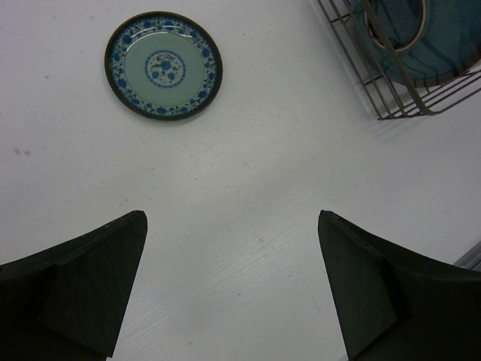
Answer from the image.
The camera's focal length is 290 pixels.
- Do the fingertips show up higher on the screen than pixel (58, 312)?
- Yes
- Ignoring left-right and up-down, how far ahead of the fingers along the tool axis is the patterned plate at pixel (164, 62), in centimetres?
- 29.5cm
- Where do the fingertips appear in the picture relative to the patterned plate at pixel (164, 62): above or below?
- Below
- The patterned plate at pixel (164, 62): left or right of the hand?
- Left
